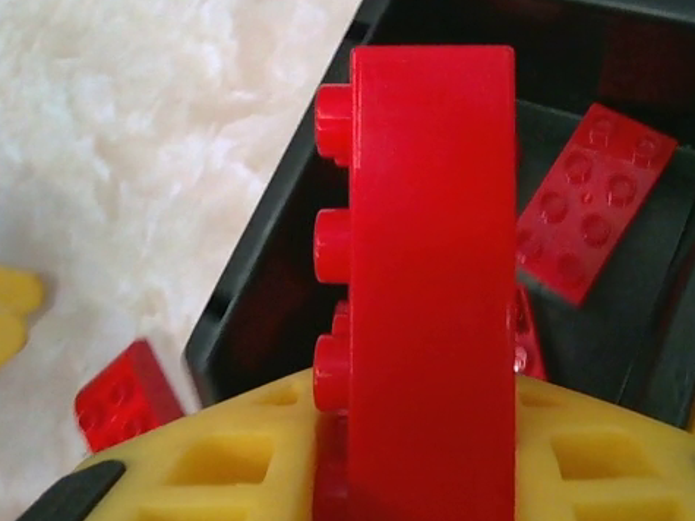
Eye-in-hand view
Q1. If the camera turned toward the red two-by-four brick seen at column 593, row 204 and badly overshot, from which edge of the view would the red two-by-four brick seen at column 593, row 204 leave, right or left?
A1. left

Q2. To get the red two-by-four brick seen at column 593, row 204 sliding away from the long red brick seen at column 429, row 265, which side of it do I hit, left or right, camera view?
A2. left

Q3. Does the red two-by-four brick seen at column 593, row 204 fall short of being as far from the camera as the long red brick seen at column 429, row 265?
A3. no

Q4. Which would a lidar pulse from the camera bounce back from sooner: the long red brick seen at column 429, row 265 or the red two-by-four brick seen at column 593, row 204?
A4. the long red brick

